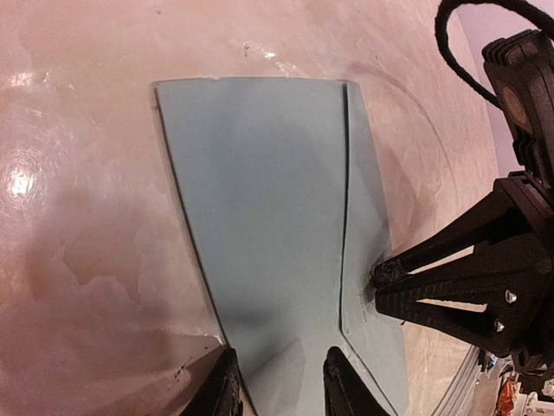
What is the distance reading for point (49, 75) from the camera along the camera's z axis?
0.063 metres

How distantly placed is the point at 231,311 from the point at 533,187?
15.4 centimetres

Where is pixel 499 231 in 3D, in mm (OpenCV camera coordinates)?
(107, 11, 121)

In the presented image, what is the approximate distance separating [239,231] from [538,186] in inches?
5.84

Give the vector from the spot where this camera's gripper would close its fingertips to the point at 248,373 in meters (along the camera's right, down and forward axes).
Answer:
(-0.012, 0.009, 0.005)

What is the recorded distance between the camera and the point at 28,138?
0.197 feet

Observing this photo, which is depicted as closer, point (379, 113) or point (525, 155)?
point (525, 155)

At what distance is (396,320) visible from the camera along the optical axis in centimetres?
16.9

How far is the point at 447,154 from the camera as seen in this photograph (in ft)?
0.818

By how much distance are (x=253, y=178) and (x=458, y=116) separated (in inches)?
11.77

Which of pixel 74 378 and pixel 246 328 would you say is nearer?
pixel 74 378

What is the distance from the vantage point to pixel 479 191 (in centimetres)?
33.6

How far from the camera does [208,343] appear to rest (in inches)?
3.59

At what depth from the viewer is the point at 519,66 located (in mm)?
66

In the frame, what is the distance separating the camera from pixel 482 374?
0.360 metres

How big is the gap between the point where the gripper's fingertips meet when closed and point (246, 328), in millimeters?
16

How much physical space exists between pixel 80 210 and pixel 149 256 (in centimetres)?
2.4

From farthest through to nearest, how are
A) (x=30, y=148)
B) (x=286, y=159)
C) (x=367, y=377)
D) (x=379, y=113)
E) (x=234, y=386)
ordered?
(x=379, y=113), (x=367, y=377), (x=286, y=159), (x=234, y=386), (x=30, y=148)

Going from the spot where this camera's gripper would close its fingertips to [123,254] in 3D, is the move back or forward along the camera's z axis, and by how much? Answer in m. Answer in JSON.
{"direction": "back", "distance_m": 0.017}

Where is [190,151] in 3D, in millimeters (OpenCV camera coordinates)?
(-27, -18, 92)

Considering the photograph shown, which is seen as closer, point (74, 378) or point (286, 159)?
point (74, 378)

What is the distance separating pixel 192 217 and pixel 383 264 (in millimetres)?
97

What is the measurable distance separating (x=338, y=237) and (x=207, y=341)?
73 millimetres

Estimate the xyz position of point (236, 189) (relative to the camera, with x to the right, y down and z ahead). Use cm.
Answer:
(-1.4, -0.6, 10.2)

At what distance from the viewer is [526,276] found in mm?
93

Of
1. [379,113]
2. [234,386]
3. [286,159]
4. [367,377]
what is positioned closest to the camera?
[234,386]

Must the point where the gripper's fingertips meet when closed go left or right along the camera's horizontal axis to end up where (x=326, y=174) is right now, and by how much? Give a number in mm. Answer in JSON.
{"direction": "right", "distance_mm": 20}
